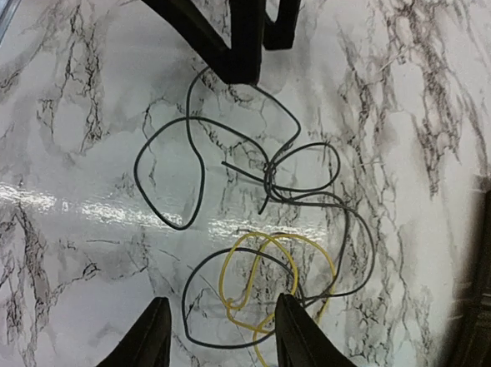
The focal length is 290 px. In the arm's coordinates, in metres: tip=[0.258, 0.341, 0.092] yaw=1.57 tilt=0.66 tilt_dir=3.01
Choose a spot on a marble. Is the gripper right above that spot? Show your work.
Marble: pixel (384, 77)
Spot straight below the gripper: (210, 274)
Gap right in the image ~ 0.147 m
Gap up in the image ~ 0.146 m
Image right, in the arm's axes = (cos(yaw), sin(yaw)) = (cos(1.57), sin(1.57)) = (0.001, 1.000)
Image up, in the arm's axes = (-sin(yaw), cos(yaw)) = (-1.000, 0.001)
Move = gap right * image right + gap up * image up = 0.147 * (0.001, 1.000) + 0.146 * (-1.000, 0.001) = (-0.146, 0.147) m
Target = tip + move = (0.258, 0.341) + (-0.146, 0.147) = (0.112, 0.488) m
Distance to move = sqrt((-0.146)**2 + 0.147**2) = 0.207 m
Lined up (within 0.02 m)? 0.207 >= 0.02, so no
